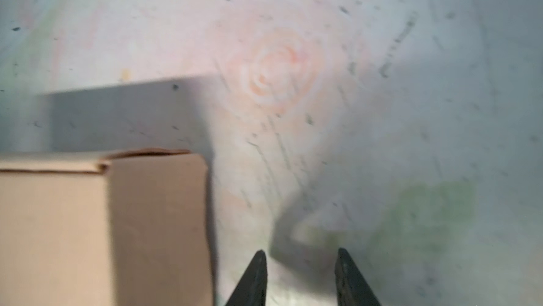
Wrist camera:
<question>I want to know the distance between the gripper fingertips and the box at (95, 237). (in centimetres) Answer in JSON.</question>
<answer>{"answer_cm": 7.3}</answer>
